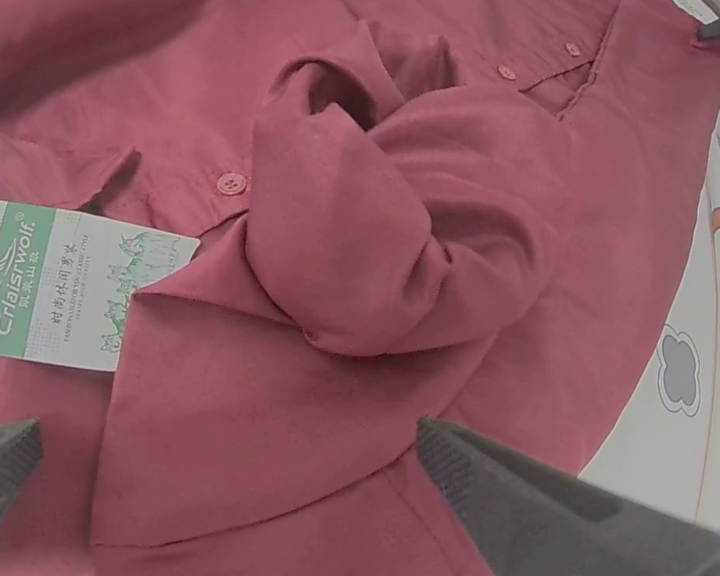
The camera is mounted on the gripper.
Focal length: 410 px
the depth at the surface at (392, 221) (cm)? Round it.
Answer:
9 cm
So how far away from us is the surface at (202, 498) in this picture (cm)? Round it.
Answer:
10 cm
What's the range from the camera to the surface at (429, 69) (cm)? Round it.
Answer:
13 cm
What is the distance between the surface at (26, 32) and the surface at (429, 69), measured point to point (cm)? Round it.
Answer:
15 cm
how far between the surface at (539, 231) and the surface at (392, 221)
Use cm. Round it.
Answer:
5 cm
